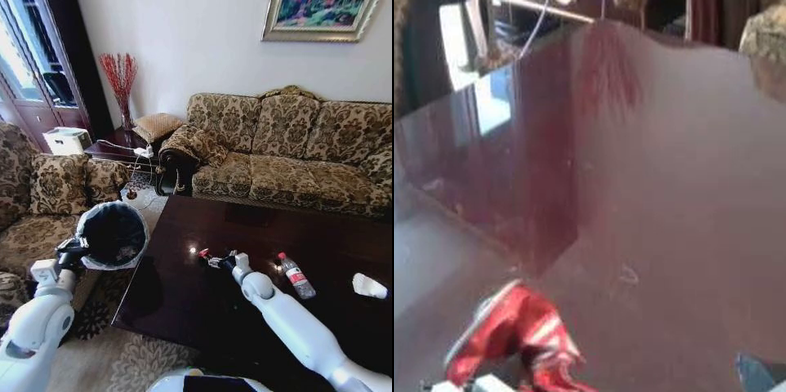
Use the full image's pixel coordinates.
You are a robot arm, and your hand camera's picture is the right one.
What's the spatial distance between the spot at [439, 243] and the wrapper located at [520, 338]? 147mm
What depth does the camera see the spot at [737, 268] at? 288mm
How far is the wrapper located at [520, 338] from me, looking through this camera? 196mm
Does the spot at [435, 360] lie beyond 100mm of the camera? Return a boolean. true
